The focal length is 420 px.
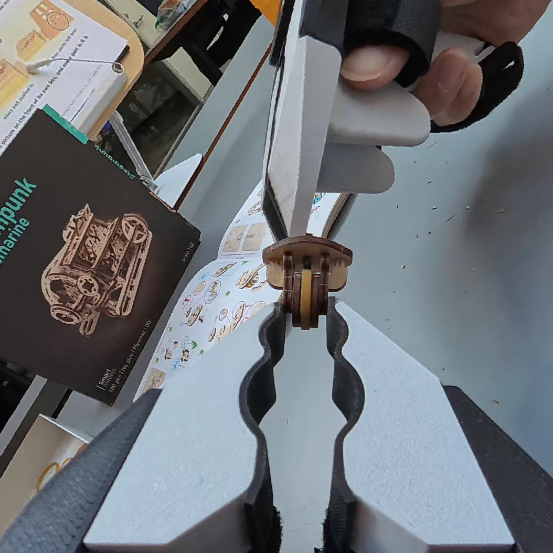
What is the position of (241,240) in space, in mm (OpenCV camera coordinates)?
(-30, -26, 381)

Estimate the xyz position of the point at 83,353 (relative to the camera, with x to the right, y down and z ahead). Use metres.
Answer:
(-0.168, 0.072, 0.375)

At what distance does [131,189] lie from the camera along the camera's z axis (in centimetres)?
42.1

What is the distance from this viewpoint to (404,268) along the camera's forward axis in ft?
0.76

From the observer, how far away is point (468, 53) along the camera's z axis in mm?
201

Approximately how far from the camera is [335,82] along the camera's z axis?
6.03 inches

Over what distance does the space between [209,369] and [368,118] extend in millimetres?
114

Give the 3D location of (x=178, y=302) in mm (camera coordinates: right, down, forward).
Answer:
(-86, 28, 381)

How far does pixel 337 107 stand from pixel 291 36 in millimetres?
29

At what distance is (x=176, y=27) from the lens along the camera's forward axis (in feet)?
7.70

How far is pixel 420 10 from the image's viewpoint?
0.16 m

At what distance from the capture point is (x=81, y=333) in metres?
0.38

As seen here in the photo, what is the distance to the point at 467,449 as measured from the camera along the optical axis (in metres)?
0.07

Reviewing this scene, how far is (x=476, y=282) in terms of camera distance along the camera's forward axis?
0.19 metres
